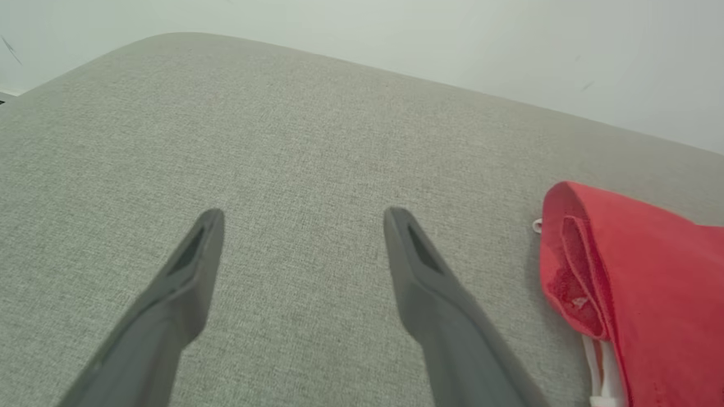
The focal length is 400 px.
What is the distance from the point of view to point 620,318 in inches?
7.84

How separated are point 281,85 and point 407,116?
11.9 cm

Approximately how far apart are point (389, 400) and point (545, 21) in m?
0.61

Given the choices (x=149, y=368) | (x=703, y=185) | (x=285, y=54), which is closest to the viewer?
(x=149, y=368)

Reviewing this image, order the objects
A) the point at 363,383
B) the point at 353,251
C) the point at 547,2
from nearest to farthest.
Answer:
1. the point at 363,383
2. the point at 353,251
3. the point at 547,2

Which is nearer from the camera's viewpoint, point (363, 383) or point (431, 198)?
point (363, 383)

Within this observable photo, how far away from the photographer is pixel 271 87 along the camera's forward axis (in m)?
0.36

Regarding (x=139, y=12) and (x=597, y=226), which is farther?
(x=139, y=12)

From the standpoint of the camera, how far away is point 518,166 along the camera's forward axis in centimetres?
33.0

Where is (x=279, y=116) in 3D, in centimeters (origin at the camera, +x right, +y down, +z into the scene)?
(-6.7, -7.1, 32.0)

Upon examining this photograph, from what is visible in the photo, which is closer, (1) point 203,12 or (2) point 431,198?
(2) point 431,198

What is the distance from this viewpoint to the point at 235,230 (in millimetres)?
220

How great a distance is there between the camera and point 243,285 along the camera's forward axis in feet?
0.65

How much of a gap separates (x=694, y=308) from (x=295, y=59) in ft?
1.28

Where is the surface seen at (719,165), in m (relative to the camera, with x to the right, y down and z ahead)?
(0.357, -0.038, 0.443)

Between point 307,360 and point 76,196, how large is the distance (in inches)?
6.59

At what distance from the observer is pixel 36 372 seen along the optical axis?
0.15 meters

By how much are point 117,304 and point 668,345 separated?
256 mm

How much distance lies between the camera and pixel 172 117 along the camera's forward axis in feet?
0.96

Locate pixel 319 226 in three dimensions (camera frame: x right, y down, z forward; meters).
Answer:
(-0.025, 0.014, 0.235)

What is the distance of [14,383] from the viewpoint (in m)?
0.14

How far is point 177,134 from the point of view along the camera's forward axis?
0.28 meters

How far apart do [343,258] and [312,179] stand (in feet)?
0.22
